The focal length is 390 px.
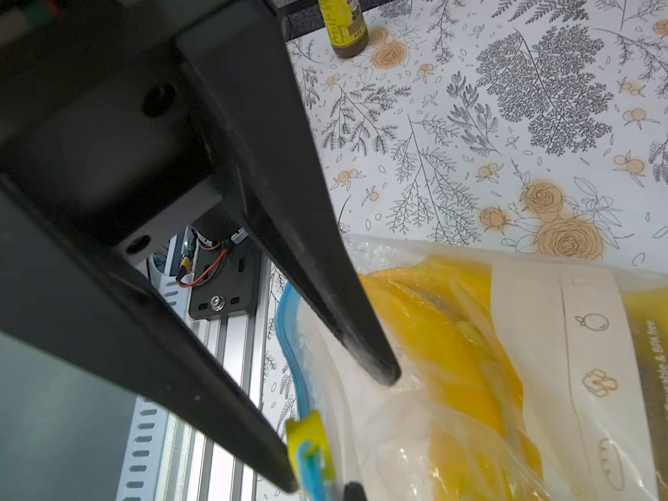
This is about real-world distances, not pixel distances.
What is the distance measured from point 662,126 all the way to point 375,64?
27.5 cm

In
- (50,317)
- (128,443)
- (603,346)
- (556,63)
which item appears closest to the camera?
(50,317)

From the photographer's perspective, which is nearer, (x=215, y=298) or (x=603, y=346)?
(x=603, y=346)

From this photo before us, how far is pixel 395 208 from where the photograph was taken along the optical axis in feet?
1.161

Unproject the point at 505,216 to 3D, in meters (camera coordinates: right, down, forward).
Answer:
(0.139, -0.024, 0.315)

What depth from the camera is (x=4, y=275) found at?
63 millimetres

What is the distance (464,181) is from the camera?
344mm

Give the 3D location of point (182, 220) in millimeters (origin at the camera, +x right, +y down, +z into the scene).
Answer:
(-42, -7, 110)

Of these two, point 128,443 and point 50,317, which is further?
point 128,443

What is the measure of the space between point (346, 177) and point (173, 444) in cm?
27.3

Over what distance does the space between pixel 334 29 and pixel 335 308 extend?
428 millimetres

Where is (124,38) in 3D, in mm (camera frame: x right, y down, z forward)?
(-34, -32, 66)

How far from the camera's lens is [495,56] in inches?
15.78

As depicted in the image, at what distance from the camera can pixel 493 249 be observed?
12.01 inches

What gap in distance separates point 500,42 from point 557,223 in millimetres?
205

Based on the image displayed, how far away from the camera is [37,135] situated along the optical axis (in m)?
0.063

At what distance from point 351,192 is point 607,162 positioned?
209 millimetres

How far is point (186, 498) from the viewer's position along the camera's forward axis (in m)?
0.290

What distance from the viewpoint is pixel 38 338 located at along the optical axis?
0.068 metres

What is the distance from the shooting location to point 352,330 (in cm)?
10.1

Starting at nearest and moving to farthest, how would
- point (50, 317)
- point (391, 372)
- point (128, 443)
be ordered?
point (50, 317), point (391, 372), point (128, 443)

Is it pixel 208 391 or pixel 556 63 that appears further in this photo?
pixel 556 63

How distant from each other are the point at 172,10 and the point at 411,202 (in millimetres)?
299
